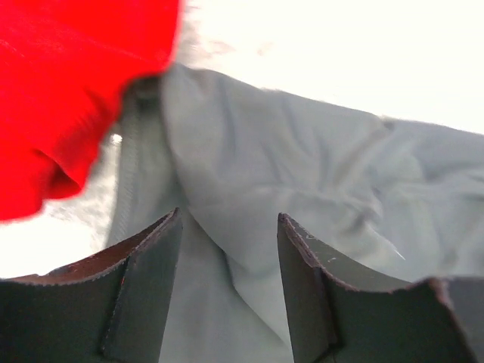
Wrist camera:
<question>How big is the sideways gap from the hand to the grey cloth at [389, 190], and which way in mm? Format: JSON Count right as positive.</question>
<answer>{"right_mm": 152}</answer>
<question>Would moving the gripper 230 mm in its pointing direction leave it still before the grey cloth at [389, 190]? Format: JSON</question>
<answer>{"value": false}</answer>
